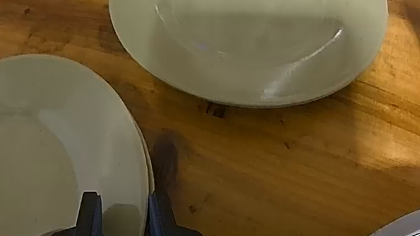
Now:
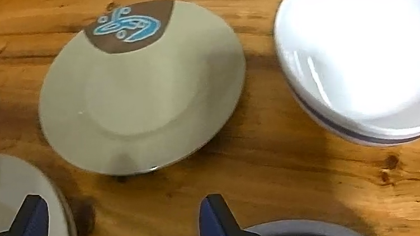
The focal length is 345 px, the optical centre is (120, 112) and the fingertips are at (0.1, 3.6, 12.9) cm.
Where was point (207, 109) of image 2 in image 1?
[344, 44]
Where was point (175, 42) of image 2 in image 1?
out of view
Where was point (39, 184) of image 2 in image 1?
[103, 108]
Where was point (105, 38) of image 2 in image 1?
out of view
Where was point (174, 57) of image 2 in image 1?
out of view
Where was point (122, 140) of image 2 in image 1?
[226, 61]
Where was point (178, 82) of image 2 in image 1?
[302, 3]
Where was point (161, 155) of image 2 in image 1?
[281, 89]
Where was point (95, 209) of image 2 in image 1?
[179, 151]
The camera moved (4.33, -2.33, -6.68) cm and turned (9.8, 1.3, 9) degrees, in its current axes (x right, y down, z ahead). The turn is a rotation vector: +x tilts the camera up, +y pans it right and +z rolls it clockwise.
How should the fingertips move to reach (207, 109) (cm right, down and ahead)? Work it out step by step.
Same point in image 1: (344, 44)
Lens distortion: too large to triangulate
Depth by eye: about 20.8 cm
Right of the camera: about 5.4 cm
Down from the camera: about -0.2 cm
Offset = (right, down, depth) - fingertips = (5.4, -0.2, 20.8) - (0.1, 3.6, 12.9) = (5.3, -3.8, 7.9) cm
Is that point where the fingertips would close? no
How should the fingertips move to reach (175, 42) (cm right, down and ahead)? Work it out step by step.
Same point in image 1: out of view, so can't triangulate
Depth by eye: about 25.1 cm
Right of the camera: about 4.1 cm
Down from the camera: about -5.3 cm
Offset = (right, down, depth) - fingertips = (4.1, -5.3, 25.1) - (0.1, 3.6, 12.9) = (4.0, -8.9, 12.2) cm
Is that point where the fingertips would close? no
